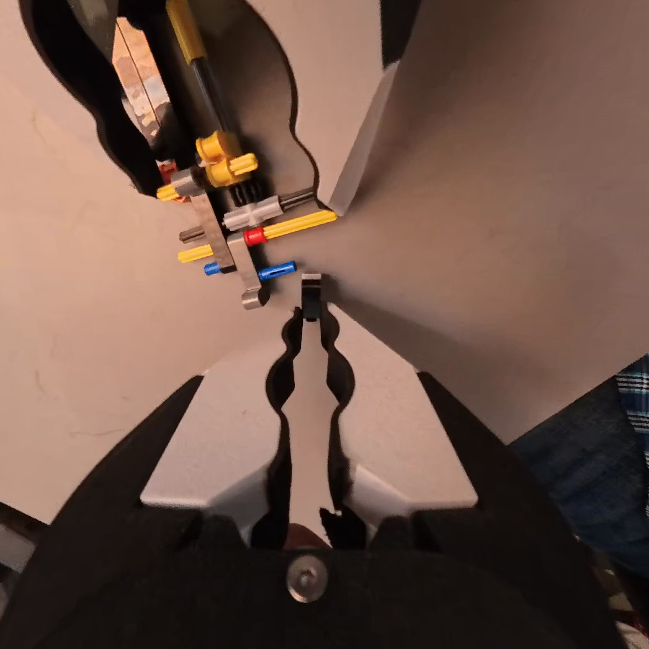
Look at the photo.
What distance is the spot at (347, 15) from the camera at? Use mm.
62 mm

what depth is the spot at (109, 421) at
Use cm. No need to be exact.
20 cm

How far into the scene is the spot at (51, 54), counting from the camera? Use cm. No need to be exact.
8 cm

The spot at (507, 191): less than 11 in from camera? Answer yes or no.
yes

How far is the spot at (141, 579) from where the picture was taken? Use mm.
46 mm

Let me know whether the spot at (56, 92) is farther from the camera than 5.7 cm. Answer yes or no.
yes

